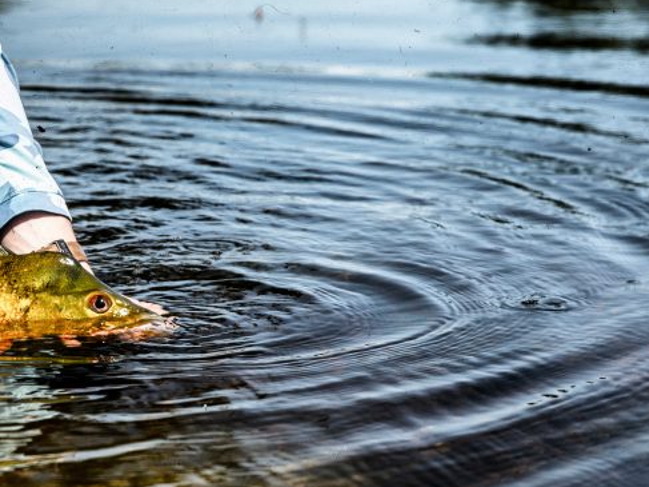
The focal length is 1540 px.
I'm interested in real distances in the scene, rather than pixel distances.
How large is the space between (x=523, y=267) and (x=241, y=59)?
16.3 ft

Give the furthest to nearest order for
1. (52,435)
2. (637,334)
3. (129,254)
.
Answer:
1. (129,254)
2. (637,334)
3. (52,435)

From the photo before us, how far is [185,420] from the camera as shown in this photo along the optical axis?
12.0ft

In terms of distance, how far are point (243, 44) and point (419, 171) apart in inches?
157

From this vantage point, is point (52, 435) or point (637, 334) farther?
point (637, 334)

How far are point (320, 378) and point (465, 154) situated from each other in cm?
313

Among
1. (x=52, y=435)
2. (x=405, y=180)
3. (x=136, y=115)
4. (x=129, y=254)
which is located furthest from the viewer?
(x=136, y=115)

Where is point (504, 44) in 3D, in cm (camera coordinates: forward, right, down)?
(1028, 119, -131)

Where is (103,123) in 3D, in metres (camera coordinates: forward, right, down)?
(7.73, -1.12, -0.60)

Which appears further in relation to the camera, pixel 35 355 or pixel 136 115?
pixel 136 115

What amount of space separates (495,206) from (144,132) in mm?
2192

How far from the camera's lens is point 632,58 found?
382 inches

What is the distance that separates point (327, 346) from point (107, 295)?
0.62m

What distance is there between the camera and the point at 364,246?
5.30 meters

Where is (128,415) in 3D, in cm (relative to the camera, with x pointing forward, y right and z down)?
(368, -47, 41)

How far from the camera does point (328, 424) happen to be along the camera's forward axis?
11.9ft

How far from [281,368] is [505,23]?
768cm

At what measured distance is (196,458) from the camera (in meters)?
3.42

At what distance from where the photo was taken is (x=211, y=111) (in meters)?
7.98

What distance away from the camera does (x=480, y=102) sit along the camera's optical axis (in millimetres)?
8227

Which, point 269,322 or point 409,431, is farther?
point 269,322

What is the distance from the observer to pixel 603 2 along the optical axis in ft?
41.1

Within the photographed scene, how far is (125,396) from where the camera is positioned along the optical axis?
12.5ft
